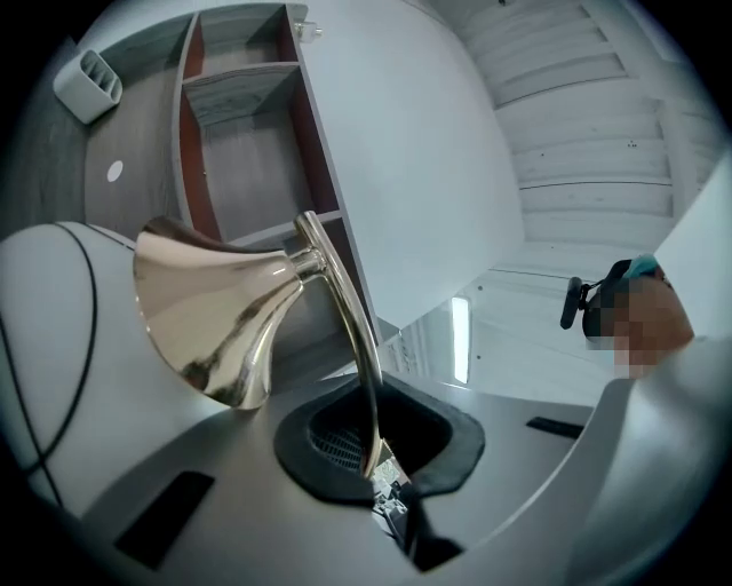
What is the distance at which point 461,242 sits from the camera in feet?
2.260

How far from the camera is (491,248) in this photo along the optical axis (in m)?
0.851

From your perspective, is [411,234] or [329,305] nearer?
[329,305]

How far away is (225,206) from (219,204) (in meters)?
0.016

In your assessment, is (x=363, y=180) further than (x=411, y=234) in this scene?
No

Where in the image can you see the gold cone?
(212, 310)

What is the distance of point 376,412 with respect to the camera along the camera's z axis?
0.087 m

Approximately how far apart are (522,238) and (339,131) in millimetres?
1650

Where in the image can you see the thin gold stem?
(349, 321)

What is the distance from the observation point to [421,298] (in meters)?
0.605

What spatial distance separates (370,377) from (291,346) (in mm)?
352

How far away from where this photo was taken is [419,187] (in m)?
0.528

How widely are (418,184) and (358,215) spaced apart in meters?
0.269

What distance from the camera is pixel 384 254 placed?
50.0 centimetres

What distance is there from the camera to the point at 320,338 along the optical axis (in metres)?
0.410

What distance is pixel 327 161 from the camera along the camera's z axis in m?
0.236

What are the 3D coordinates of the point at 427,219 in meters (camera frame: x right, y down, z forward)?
(0.211, -0.252, 0.565)

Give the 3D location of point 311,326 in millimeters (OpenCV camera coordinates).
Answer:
(-132, 86, 396)

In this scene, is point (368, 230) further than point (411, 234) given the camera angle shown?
No
